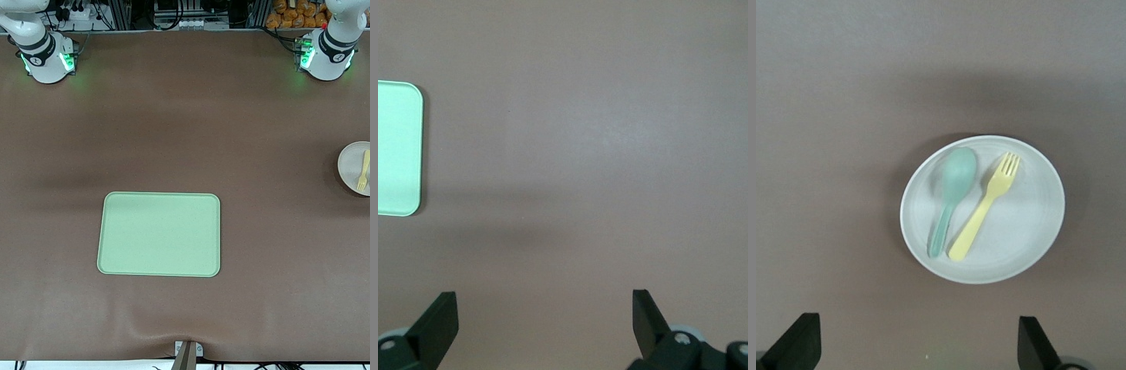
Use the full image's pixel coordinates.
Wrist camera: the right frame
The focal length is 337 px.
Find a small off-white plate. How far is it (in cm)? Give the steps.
Position in the image: (1025, 226)
Endpoints: (901, 209), (1063, 209)
Span in pixels = 1063 − 901 = 162 px
Real span ≈ 20.0 cm
Distance = focal length × real span ÷ span in pixels = 337 × 20.0 ÷ 162 = 41.6 cm
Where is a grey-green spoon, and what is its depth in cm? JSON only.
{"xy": [951, 200], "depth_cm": 40.5}
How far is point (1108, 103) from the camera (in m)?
0.382
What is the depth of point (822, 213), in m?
0.418
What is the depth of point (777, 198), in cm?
40.5
